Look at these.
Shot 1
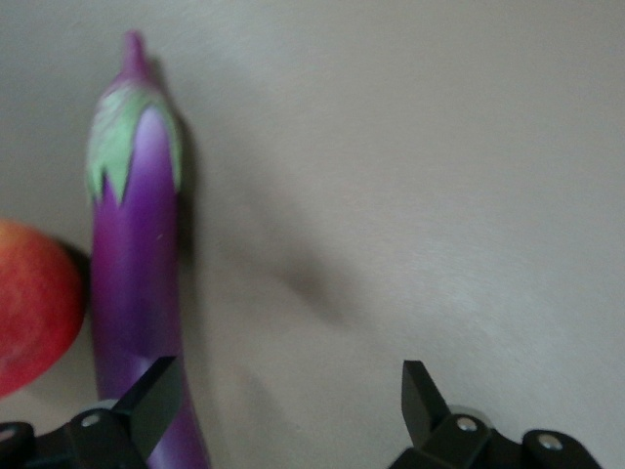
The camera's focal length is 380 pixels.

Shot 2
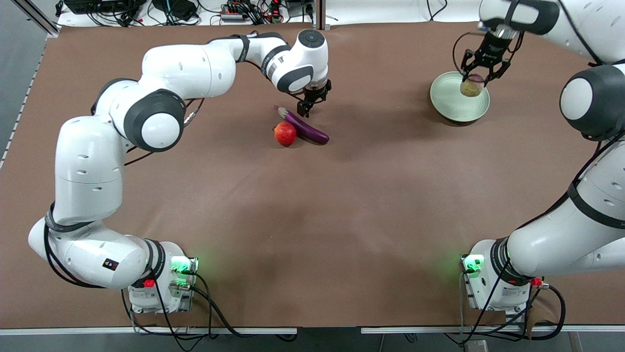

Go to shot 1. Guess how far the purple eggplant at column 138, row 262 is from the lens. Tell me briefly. Somewhere near 156 millimeters.
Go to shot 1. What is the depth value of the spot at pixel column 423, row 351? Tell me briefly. Somewhere near 197 millimeters.
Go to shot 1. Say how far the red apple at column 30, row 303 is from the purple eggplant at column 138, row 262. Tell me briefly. About 42 millimeters apart.
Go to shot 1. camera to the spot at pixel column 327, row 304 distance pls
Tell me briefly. Looks like 194 millimeters.
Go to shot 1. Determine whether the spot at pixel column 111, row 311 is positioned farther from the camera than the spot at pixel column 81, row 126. no
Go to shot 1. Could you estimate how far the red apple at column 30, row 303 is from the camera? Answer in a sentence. It's roughly 147 millimeters from the lens.
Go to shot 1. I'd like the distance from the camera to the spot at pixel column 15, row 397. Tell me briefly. About 197 millimeters.
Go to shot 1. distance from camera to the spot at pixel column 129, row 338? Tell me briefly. Close to 159 millimeters.
